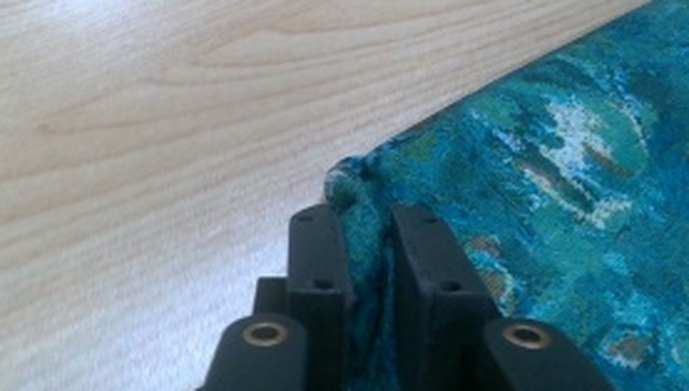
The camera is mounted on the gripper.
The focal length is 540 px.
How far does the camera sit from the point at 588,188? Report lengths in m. 0.111 metres
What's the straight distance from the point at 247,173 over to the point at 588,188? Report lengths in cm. 7.2 centimetres
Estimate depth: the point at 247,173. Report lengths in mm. 123 millimetres
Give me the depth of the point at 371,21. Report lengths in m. 0.153 metres
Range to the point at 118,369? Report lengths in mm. 98 millimetres
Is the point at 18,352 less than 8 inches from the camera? yep
